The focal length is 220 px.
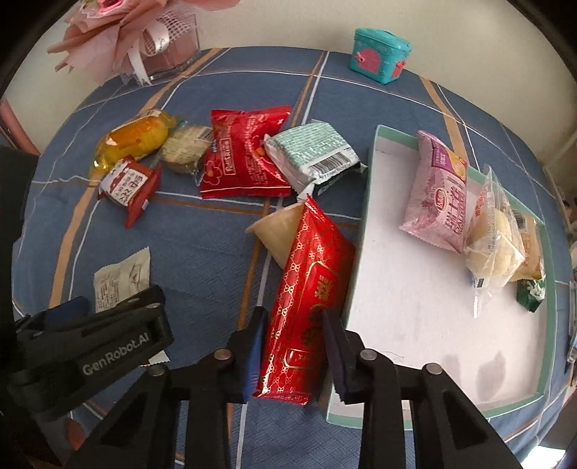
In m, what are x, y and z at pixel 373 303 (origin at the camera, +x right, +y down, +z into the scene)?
(0.056, 0.034, 0.144)

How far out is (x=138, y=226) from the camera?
16.0 centimetres

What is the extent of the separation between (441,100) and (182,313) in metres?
0.483

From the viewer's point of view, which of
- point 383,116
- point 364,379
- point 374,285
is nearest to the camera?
point 364,379

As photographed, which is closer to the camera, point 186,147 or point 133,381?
point 133,381

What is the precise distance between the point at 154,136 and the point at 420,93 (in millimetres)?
390

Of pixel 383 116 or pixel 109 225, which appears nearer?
pixel 109 225

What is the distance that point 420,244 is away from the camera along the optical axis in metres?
0.160

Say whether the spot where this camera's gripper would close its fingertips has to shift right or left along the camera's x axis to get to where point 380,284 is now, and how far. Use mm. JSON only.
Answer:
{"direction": "right", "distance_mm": 62}

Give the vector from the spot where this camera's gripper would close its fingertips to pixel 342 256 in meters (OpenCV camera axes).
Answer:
(0.030, -0.035, 0.005)

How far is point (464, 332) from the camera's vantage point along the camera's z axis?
137 millimetres

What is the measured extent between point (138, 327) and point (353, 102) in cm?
29.8

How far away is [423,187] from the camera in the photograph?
146mm

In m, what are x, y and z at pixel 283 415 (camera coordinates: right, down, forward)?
(-0.006, 0.107, 0.119)

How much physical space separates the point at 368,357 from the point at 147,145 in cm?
24.6

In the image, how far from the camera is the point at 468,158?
20.5 cm

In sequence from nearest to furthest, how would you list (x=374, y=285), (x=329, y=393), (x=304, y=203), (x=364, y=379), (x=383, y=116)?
(x=364, y=379) → (x=329, y=393) → (x=304, y=203) → (x=374, y=285) → (x=383, y=116)

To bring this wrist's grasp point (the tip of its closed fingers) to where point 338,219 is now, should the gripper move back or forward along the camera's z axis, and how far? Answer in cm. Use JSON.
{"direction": "forward", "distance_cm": 3.8}

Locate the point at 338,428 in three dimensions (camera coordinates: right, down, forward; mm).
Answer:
(31, 119, 115)

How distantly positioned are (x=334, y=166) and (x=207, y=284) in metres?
0.123

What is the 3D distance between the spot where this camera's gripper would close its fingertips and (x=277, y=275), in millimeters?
33

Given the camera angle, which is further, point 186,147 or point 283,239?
point 186,147

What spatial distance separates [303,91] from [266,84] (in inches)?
2.02

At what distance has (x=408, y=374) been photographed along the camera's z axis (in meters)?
0.065

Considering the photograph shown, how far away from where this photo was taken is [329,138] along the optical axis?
159 millimetres

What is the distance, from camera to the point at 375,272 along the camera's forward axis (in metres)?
0.152

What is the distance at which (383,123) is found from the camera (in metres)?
0.208
